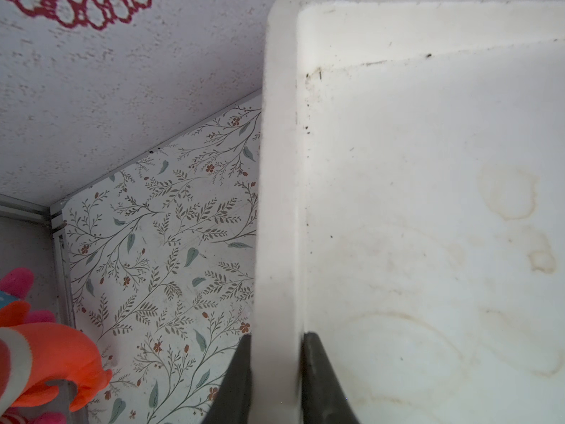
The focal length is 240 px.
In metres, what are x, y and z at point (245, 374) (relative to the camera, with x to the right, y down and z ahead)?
(-0.011, 0.045, 0.071)

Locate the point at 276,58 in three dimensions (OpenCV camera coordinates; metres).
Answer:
(-0.002, -0.058, 0.097)

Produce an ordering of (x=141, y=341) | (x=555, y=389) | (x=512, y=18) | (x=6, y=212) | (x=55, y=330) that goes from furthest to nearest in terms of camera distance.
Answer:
(x=6, y=212) > (x=141, y=341) > (x=55, y=330) > (x=512, y=18) > (x=555, y=389)

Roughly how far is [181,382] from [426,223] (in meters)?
0.385

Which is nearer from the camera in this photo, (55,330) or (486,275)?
(486,275)

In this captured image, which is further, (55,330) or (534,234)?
(55,330)

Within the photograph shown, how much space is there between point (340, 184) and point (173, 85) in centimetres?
38.6

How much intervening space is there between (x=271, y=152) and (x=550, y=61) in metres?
0.149

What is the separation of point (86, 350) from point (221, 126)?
0.366 m

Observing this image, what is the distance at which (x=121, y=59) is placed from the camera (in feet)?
1.092

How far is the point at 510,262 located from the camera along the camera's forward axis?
97 mm

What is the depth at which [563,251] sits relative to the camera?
95 millimetres

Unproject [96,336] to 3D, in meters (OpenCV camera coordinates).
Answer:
(-0.298, 0.188, 0.395)

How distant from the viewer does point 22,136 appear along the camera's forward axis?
1.210 feet

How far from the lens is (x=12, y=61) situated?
0.292m

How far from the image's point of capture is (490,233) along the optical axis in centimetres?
9.9

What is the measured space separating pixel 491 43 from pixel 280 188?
13.3 centimetres

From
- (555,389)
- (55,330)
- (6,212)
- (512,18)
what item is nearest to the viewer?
(555,389)

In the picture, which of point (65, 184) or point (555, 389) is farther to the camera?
point (65, 184)

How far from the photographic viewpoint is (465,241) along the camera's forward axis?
0.100m

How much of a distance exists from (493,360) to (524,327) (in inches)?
0.68

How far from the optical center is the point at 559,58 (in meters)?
0.115

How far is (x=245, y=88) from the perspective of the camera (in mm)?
447
